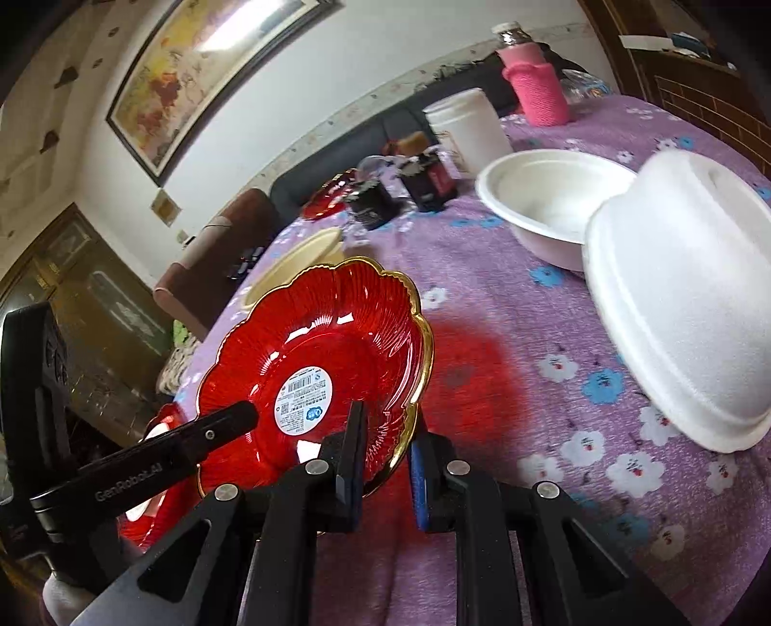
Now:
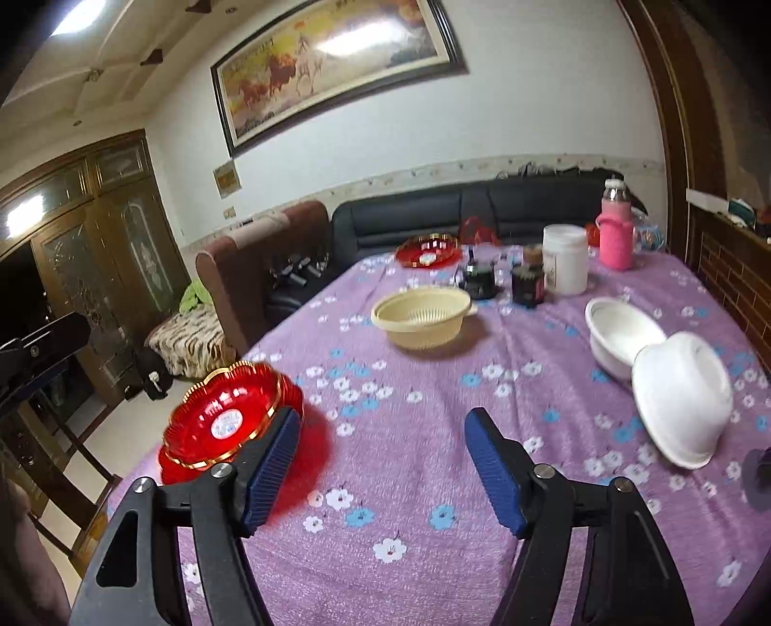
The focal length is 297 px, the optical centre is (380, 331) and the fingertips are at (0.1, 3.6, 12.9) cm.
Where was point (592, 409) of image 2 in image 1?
[533, 341]
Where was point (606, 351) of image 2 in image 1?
[530, 232]
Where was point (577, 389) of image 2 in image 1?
[502, 312]
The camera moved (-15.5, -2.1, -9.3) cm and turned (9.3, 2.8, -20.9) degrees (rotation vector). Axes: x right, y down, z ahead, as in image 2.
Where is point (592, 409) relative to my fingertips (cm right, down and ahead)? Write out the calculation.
Same point in image 1: (533, 341)
Lens distortion: too large to triangulate
Estimated depth ≈ 24.5 cm
Right of the camera ≈ 22.2 cm
Down from the camera ≈ 8.1 cm
Offset = (right, down, depth) - fingertips = (22.2, 8.1, 24.5) - (0.1, 3.6, 12.9) = (22.1, 4.5, 11.6) cm
Between the fingers? no
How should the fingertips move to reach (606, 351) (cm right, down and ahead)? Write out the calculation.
Same point in image 1: (530, 232)
Lens distortion: too large to triangulate
Estimated depth ≈ 24.8 cm
Right of the camera ≈ 24.1 cm
Down from the camera ≈ 2.1 cm
Offset = (right, down, depth) - fingertips = (24.1, 2.1, 24.8) - (0.1, 3.6, 12.9) = (24.0, -1.5, 11.9) cm
Between the fingers? no
